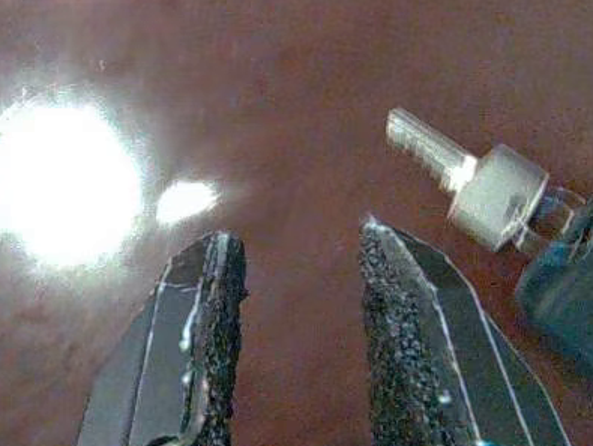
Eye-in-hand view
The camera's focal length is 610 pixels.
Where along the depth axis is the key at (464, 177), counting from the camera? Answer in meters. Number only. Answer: 0.188
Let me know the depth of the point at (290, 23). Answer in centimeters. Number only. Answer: 21.1
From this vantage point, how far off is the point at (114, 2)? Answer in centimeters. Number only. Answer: 21.3
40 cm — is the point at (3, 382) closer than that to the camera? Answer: yes
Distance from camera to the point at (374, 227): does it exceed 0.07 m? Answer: yes
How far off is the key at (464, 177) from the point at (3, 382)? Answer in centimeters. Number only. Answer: 14.5
